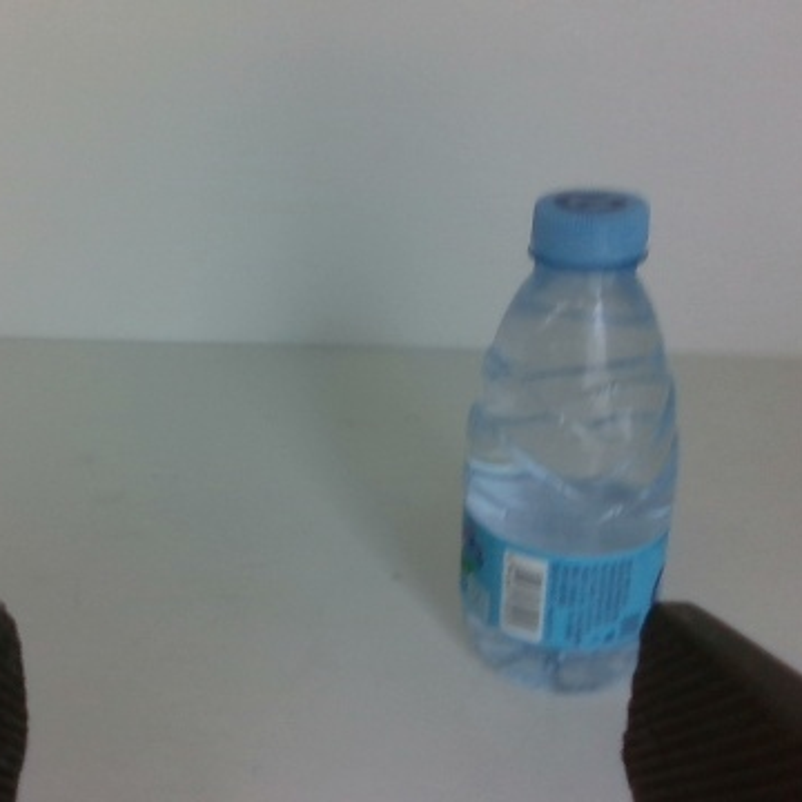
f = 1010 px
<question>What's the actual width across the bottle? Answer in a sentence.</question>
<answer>A gripper closing on the bottle needs an opening of about 6.0 centimeters.</answer>
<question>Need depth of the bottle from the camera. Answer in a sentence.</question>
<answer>The bottle is at a depth of 28.9 centimeters.</answer>
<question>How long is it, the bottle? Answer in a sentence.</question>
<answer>End to end, the bottle spans about 15.6 centimeters.</answer>
